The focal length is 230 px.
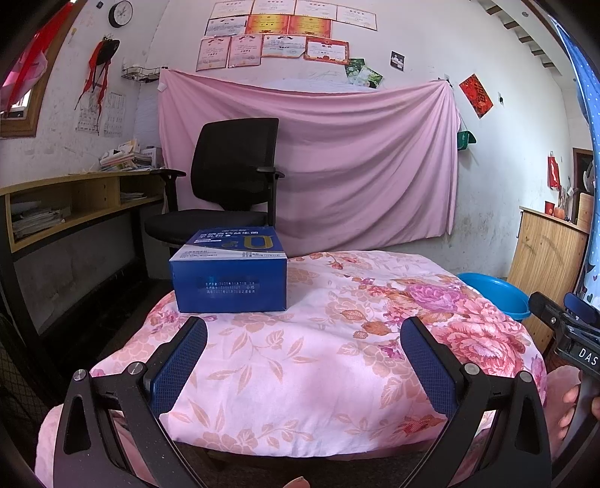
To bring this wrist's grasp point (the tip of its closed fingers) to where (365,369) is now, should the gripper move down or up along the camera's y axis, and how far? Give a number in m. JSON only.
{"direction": "down", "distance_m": 0.071}

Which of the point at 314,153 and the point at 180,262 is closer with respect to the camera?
the point at 180,262

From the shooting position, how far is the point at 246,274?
0.268m

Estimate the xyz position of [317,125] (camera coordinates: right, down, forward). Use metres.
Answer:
(0.088, -0.685, 1.106)

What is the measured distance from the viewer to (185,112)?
96.8 centimetres

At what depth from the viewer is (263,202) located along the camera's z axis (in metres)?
1.179

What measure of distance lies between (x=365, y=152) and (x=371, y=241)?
1.727 ft

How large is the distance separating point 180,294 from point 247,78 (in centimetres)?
131.5

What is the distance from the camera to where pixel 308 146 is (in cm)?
116.2

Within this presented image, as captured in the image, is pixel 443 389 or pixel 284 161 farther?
pixel 284 161

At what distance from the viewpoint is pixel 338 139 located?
3.799 feet

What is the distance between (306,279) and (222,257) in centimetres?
16.9

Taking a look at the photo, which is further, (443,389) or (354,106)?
(354,106)

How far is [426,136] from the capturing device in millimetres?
1163

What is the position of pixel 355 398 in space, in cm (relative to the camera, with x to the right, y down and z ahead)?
(4.7, 12.5, 16.8)

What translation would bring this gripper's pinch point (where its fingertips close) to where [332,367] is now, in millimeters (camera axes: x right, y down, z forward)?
(29, 70, 63)

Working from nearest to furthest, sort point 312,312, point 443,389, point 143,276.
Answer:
1. point 443,389
2. point 312,312
3. point 143,276

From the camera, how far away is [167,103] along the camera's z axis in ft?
2.978

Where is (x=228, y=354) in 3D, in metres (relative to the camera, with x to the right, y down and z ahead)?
(-0.071, 0.099, 0.204)

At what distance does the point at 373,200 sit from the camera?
4.184ft

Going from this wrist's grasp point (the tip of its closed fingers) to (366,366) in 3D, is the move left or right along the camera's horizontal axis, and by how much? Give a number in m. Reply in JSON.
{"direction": "right", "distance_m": 0.061}

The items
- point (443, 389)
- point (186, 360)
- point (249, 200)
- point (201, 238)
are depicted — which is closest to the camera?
point (443, 389)

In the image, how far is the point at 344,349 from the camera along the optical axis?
20.8cm

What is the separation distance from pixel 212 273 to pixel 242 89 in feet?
3.896

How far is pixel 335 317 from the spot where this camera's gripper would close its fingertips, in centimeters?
16.5

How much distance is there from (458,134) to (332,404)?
1692 mm

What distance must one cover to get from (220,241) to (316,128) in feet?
3.429
